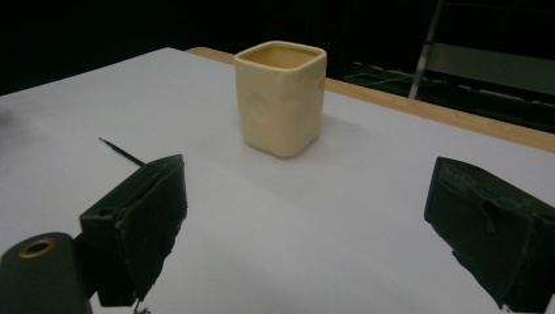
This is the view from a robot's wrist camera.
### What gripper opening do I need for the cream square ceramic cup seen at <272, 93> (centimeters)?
9.9

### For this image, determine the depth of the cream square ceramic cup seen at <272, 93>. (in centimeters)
28.7

